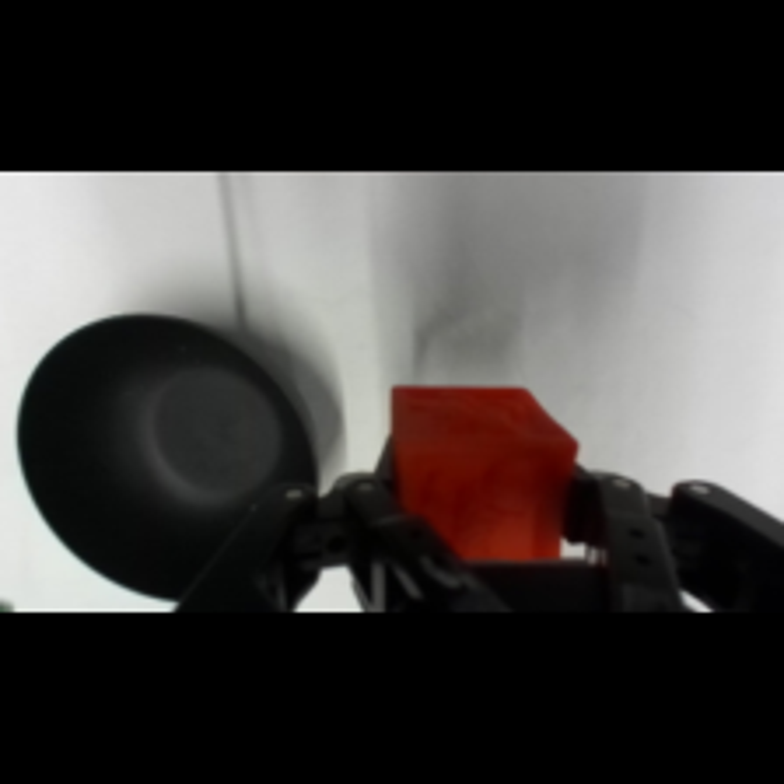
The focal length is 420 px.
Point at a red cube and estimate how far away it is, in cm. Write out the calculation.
Pixel: (477, 470)
Edges: (393, 472), (572, 472)
Apparent size = 572 - 393 = 179 px
True size ≈ 5.3 cm
Distance from the camera = focal length * true size / apparent size = 420 * 5.3 / 179 = 12.4 cm
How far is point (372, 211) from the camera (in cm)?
24.8
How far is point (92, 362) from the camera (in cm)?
24.3
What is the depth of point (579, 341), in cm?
25.6
